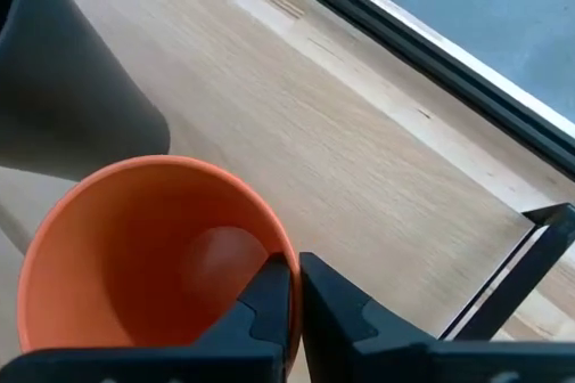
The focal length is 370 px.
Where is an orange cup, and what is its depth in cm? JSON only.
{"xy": [158, 237], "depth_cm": 14.1}
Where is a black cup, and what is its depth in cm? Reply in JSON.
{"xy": [17, 96], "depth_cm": 11.0}
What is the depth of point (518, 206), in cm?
33.2
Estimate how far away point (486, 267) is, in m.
0.195
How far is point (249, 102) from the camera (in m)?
0.226
